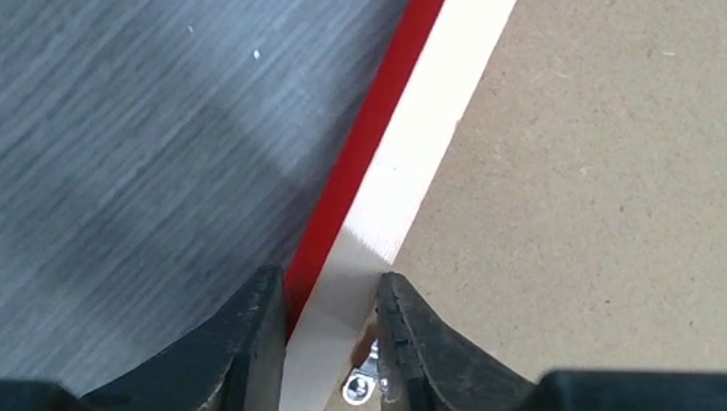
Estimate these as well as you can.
Which one's nearer, point (618, 209) or point (159, 157)? point (159, 157)
Range to point (676, 175)? 17.4 cm
Give the depth of point (592, 125) relative to the camera. 16.2 cm
Of point (669, 363) and point (130, 301), is the latter farther from the camera? (yes/no) no
Distance of point (127, 169) from the lens? 13.9 cm
